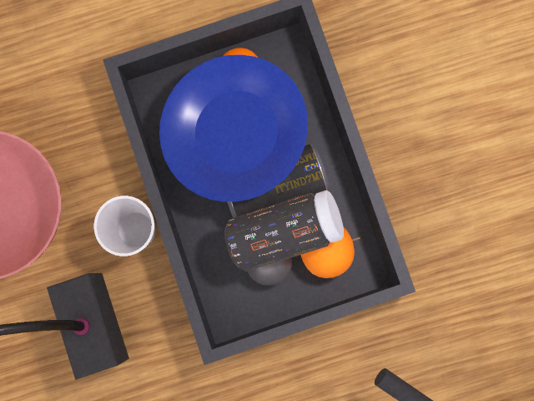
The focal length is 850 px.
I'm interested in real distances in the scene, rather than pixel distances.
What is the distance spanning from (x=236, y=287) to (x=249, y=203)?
0.393 feet

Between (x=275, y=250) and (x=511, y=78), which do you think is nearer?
(x=275, y=250)

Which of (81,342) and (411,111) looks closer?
(81,342)

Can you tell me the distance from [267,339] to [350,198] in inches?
8.38

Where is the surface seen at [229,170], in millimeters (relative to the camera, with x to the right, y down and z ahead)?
(-45, -36, 1006)

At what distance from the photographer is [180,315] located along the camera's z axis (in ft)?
3.477

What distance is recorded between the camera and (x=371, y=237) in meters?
1.065

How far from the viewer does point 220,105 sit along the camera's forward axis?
102.2 centimetres

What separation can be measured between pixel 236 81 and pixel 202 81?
4.1 centimetres

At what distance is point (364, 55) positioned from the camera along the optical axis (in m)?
1.088

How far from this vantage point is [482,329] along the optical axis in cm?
105.8

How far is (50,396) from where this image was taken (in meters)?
1.051

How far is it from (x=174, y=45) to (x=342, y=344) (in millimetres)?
420

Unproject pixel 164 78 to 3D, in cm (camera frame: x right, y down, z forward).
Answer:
(-13.1, -15.6, 108.3)

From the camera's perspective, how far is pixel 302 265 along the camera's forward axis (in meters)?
1.062

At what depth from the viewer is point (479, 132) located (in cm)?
107.9
